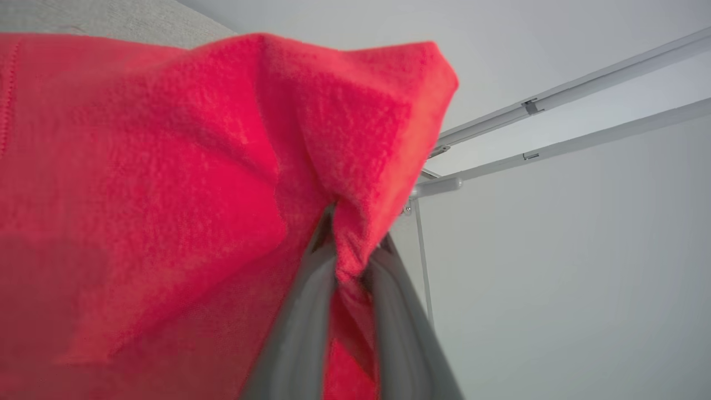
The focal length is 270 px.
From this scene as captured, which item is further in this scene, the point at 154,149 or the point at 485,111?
the point at 485,111

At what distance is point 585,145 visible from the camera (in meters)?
0.716

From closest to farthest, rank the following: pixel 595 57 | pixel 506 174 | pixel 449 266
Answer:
pixel 595 57 < pixel 506 174 < pixel 449 266

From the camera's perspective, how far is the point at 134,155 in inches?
4.79

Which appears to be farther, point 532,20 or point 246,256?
point 532,20

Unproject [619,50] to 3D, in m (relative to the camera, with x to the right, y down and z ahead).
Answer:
(0.570, -0.313, 0.551)

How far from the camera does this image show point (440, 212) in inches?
38.76

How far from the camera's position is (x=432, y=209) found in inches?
39.54

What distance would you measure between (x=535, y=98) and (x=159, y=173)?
0.856 m

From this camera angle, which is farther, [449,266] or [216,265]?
[449,266]

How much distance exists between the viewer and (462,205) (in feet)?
3.120

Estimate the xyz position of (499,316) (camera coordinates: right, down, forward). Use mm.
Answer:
(448, 373, 827)

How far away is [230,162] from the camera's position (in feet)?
0.403

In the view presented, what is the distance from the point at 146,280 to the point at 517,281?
3.047 feet

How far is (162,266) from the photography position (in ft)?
0.391

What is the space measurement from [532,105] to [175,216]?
856 millimetres

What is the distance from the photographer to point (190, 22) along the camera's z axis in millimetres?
247

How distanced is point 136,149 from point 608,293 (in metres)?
0.952

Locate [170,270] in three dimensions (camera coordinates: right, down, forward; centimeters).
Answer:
(-8.2, 3.3, 11.9)

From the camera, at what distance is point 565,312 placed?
28.11 inches

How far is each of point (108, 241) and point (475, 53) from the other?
26.93 inches

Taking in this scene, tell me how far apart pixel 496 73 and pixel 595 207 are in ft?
1.440

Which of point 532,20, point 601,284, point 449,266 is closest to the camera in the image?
point 532,20
